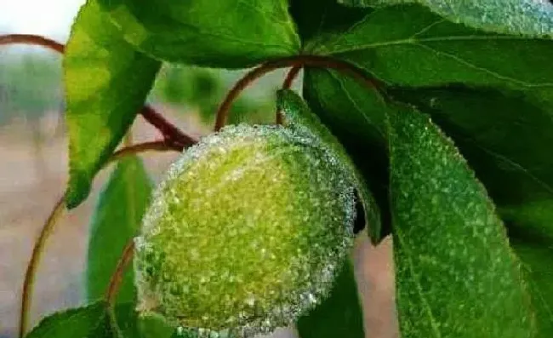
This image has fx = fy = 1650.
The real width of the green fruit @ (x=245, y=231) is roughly 3.3 cm.
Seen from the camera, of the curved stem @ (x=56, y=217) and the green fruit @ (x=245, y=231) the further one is the curved stem.
